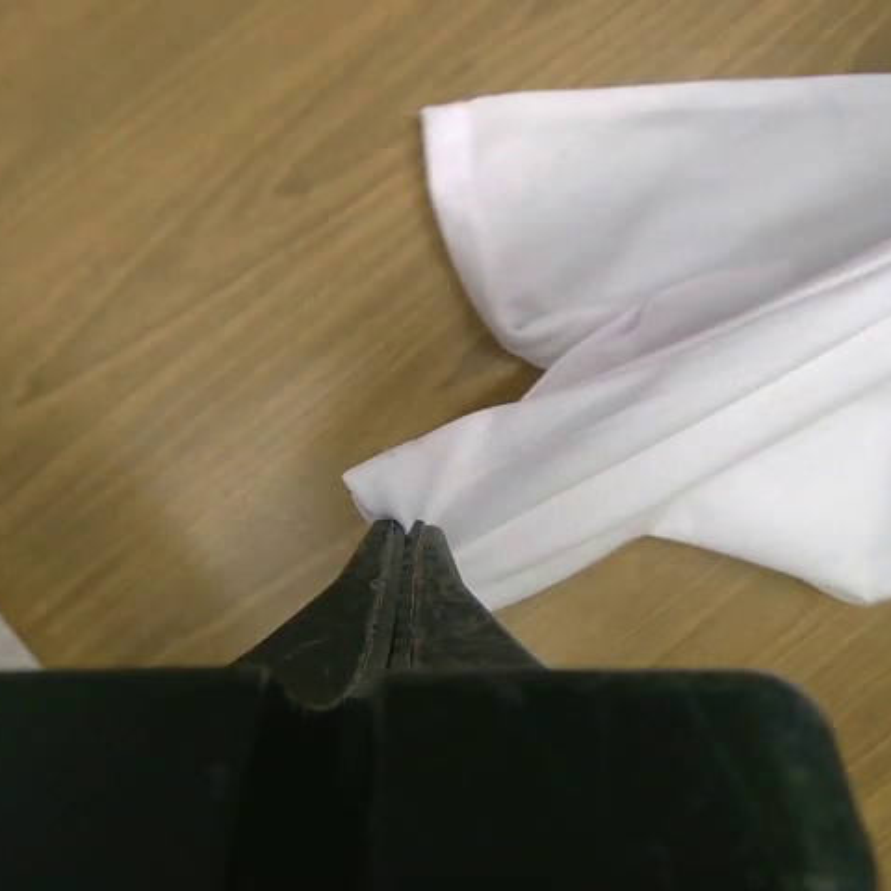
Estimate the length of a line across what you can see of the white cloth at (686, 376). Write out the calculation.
Real span ~ 17.2 cm
Edge pixels: (683, 84), (688, 540)
Apparent span = sqrt((688 - 683)**2 + (540 - 84)**2) = 456 px
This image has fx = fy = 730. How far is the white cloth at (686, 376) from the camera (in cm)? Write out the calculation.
Depth = focal length * real span / apparent span = 730 * 17.2 / 456 = 27.5 cm
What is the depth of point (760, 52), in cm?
27.6
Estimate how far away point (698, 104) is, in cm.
26.8
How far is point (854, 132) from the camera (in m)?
0.27
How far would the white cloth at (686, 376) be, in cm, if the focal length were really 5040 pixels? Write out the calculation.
Depth = focal length * real span / apparent span = 5040 * 17.2 / 456 = 190.1 cm
